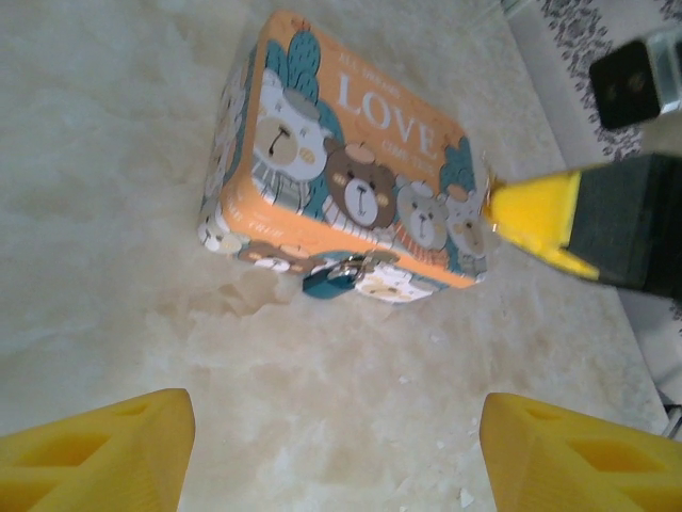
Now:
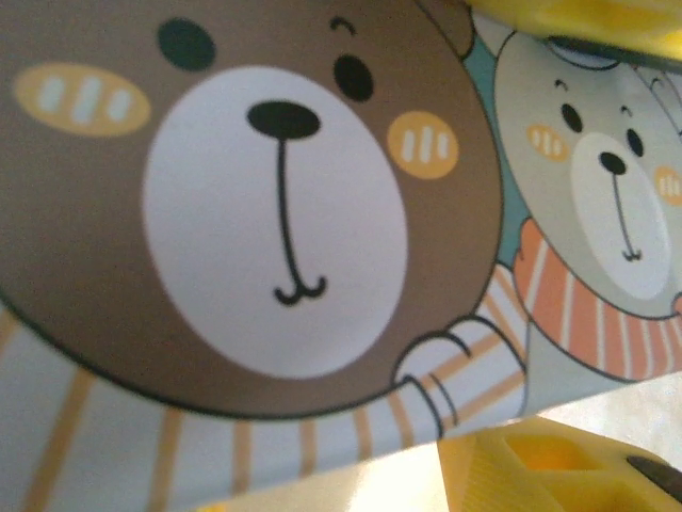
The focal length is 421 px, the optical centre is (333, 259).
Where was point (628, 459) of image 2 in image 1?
on the gripper
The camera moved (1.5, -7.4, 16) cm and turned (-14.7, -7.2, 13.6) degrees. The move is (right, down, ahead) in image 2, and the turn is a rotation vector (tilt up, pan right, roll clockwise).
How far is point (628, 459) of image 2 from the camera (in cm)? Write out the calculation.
Same point in image 1: it moves with the camera, so can't triangulate
Depth by eye ~ 6.4 cm
